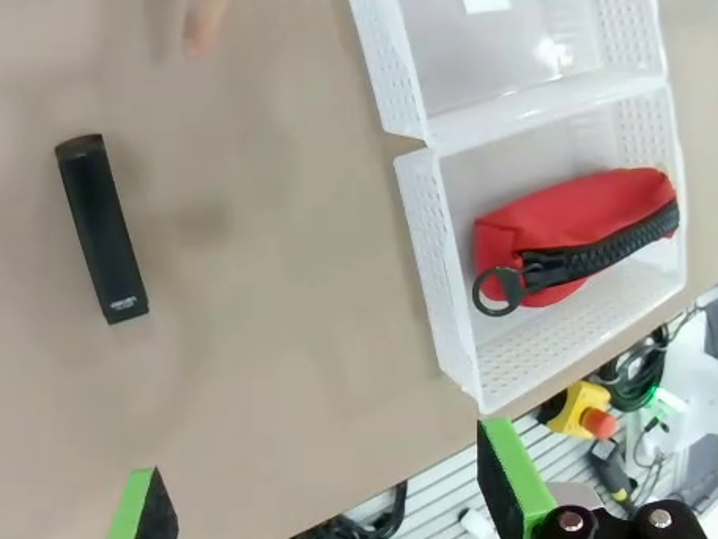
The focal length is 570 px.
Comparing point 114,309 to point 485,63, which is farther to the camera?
point 485,63

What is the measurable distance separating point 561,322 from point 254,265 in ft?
1.058

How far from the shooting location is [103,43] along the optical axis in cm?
31.1

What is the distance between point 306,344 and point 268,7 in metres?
0.252

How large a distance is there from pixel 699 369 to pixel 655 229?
0.498 meters

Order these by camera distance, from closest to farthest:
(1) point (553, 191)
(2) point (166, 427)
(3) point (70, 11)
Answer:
1. (3) point (70, 11)
2. (2) point (166, 427)
3. (1) point (553, 191)

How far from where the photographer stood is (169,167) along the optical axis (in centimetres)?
35.3

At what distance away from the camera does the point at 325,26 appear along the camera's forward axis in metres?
0.392

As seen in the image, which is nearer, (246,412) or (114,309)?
(114,309)

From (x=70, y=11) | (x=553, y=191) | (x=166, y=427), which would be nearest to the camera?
(x=70, y=11)

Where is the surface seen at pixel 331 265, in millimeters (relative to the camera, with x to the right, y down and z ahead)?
(-21, -3, 432)

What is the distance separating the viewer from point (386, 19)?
1.176 feet

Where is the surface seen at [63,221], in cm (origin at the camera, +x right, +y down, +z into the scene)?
(-17.9, -3.1, 31.5)

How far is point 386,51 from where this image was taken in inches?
14.76

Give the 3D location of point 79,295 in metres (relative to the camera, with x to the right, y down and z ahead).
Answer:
(-0.175, 0.015, 0.328)

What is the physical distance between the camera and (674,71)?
61.0cm

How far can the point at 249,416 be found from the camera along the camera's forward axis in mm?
417

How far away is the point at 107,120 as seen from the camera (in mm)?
323

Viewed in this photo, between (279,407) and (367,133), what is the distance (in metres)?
0.221

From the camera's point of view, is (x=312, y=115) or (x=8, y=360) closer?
(x=8, y=360)

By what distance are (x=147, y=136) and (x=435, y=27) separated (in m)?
0.260

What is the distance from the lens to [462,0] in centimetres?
46.7

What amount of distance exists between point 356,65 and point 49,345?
0.292 metres
